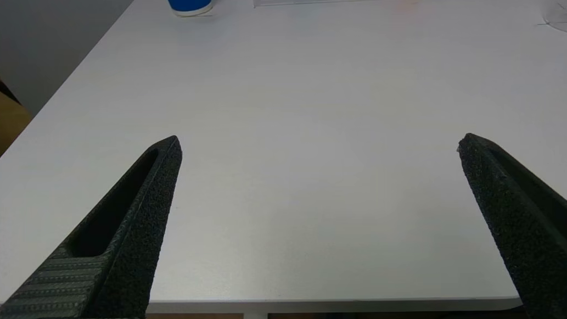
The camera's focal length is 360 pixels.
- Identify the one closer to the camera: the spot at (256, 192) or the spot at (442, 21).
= spot at (256, 192)
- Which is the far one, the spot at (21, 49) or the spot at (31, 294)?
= spot at (21, 49)
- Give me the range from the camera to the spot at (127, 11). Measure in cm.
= 54.2
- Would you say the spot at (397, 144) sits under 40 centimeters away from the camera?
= Yes
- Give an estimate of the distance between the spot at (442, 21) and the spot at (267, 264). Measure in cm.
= 38.5
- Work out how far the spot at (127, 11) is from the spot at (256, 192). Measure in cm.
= 42.3
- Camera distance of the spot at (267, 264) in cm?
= 23.6
